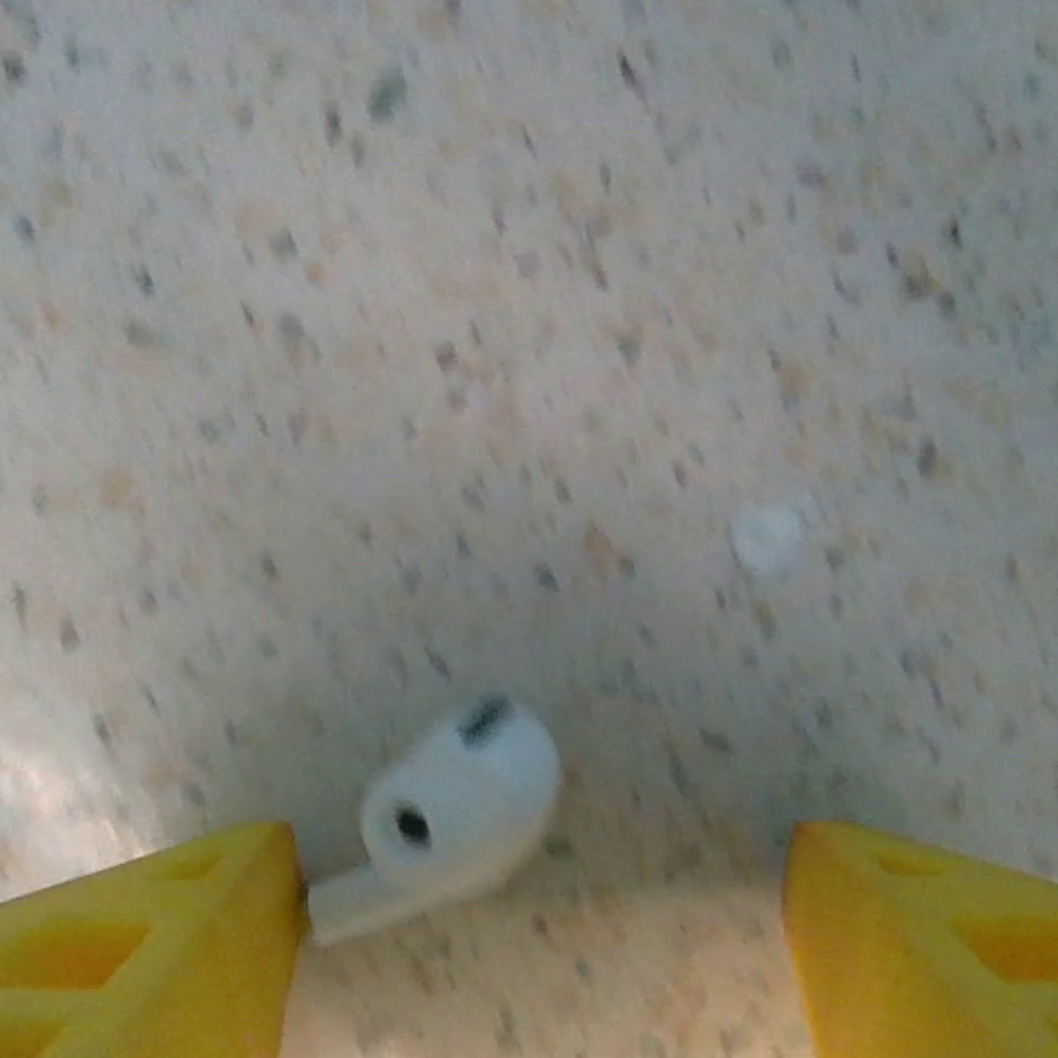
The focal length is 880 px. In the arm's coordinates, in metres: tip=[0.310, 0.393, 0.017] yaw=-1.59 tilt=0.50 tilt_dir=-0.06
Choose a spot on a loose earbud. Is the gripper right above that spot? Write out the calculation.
Loose earbud: at (449, 809)
Spot straight below the gripper: (542, 861)
Gap right in the image ≈ -0.009 m
Gap up in the image ≈ 0.009 m
Image right, in the arm's axes = (cos(yaw), sin(yaw)) = (cos(-1.59), sin(-1.59)) = (-0.019, -1.000)
Image up, in the arm's axes = (-sin(yaw), cos(yaw)) = (1.000, -0.019)
Move = gap right * image right + gap up * image up = -0.009 * (-0.019, -1.000) + 0.009 * (1.000, -0.019) = (0.009, 0.009) m
Goal = tip + move = (0.310, 0.393) + (0.009, 0.009) = (0.319, 0.402) m
Length of the move = sqrt(0.009^2 + 0.009^2) = 0.013 m
Lined up (within 0.02 m)? 0.013 < 0.02, so yes
